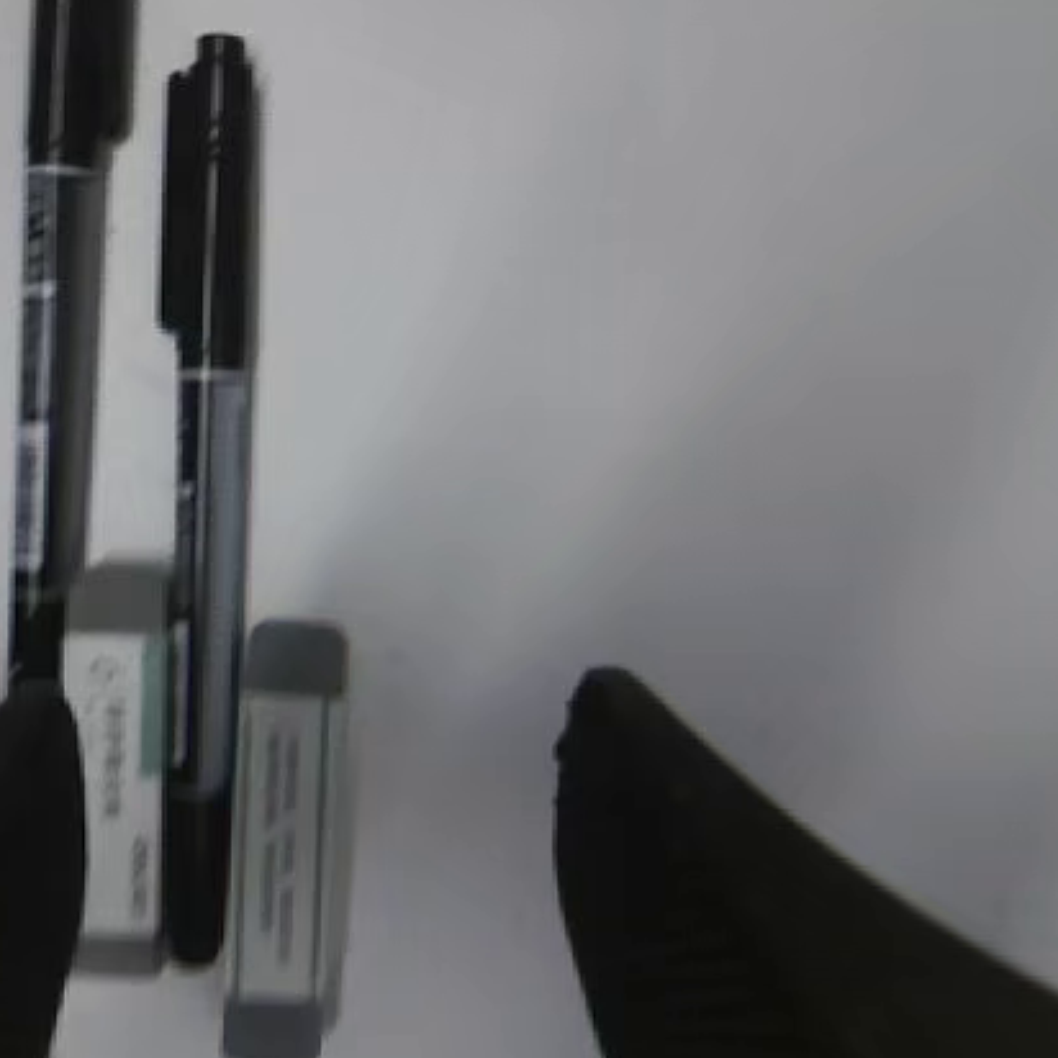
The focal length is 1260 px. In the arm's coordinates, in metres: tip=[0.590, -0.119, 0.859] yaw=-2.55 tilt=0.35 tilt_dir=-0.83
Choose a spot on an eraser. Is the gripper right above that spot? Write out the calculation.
Eraser: pixel (288, 833)
Going straight down, the gripper lands at: (345, 640)
Offset right in the image ≈ -0.009 m
Offset up in the image ≈ -0.028 m
Image right, in the arm's axes = (cos(yaw), sin(yaw)) = (cos(-2.55), sin(-2.55)) = (-0.830, -0.558)
Image up, in the arm's axes = (-sin(yaw), cos(yaw)) = (0.558, -0.830)
Move = offset right × image right + offset up × image up = -0.009 × (-0.830, -0.558) + (-0.028) × (0.558, -0.830) = (-0.008, 0.028) m
New position = tip + move = (0.590, -0.119) + (-0.008, 0.028) = (0.582, -0.091) m
Distance to move = √((-0.008)² + 0.028²) = 0.029 m
Lined up (within 0.02 m)? 0.029 ≥ 0.02, so no
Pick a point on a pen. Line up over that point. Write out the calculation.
Pen: pixel (204, 409)
Going straight down, the gripper lands at: (345, 640)
Offset right in the image ≈ -0.022 m
Offset up in the image ≈ 0.036 m
Image right, in the arm's axes = (cos(yaw), sin(yaw)) = (cos(-2.55), sin(-2.55)) = (-0.830, -0.558)
Image up, in the arm's axes = (-sin(yaw), cos(yaw)) = (0.558, -0.830)
Move = offset right × image right + offset up × image up = -0.022 × (-0.830, -0.558) + 0.036 × (0.558, -0.830) = (0.038, -0.018) m
New position = tip + move = (0.590, -0.119) + (0.038, -0.018) = (0.628, -0.137) m
Distance to move = √(0.038² + (-0.018)²) = 0.042 m
Already lined up (within 0.02 m)? 0.042 ≥ 0.02, so no
